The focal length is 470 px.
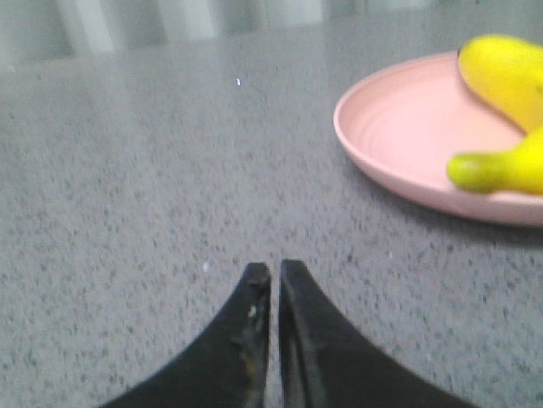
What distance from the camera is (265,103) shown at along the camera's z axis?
1.341 feet

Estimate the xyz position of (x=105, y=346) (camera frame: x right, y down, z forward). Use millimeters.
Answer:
(-68, 58, 195)

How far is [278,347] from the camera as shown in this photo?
0.353 ft

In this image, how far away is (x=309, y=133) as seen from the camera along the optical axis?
0.343m

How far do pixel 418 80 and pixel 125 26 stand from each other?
1.519 ft

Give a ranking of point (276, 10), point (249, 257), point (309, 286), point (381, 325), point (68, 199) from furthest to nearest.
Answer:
1. point (276, 10)
2. point (68, 199)
3. point (249, 257)
4. point (381, 325)
5. point (309, 286)

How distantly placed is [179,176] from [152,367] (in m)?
0.153

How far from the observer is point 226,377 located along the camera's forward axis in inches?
2.53

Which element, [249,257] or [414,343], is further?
[249,257]

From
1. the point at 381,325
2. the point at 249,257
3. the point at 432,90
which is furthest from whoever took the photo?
the point at 432,90

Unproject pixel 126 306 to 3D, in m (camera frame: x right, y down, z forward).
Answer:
(-0.065, 0.046, 0.214)

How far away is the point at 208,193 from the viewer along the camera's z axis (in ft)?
0.950

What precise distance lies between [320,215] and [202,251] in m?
0.065

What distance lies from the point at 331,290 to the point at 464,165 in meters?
0.078

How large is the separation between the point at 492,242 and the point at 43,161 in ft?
1.044

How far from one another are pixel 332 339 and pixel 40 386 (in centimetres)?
15.2

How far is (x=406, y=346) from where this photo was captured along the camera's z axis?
0.578 feet

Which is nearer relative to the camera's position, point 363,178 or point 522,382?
point 522,382

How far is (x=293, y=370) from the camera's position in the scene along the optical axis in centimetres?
8.4

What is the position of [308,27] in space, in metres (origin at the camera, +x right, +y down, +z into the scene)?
(0.050, -0.239, 0.628)

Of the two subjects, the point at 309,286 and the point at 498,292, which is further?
the point at 498,292

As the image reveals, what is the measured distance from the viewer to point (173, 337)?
0.195 metres

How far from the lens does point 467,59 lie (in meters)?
0.320
